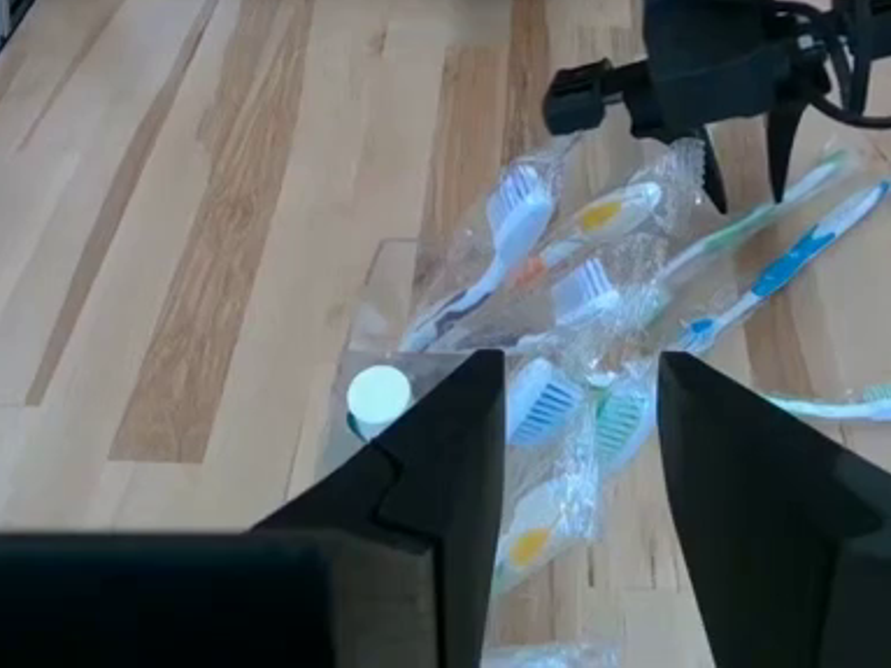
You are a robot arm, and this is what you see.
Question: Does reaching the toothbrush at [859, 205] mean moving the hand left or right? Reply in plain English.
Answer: Easy: right.

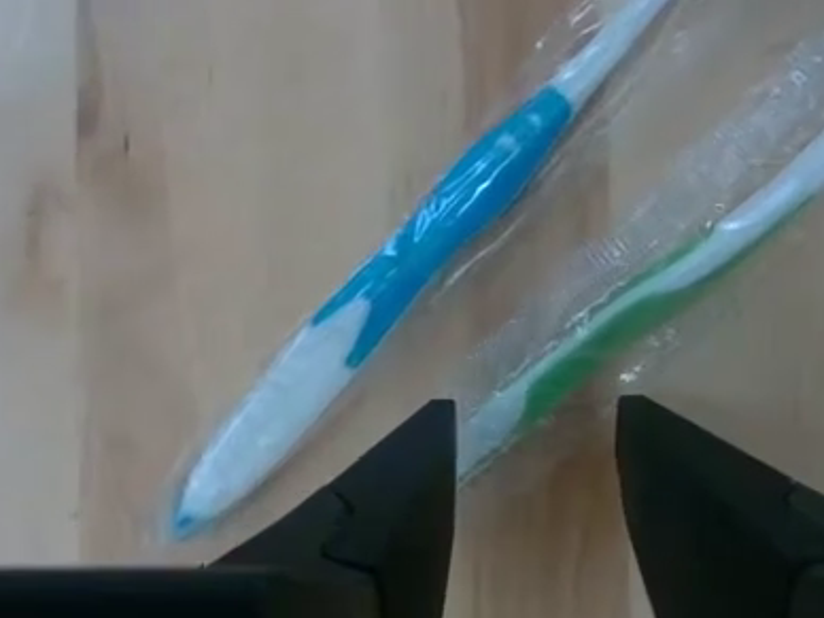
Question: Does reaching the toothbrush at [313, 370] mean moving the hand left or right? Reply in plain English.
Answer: Easy: left.

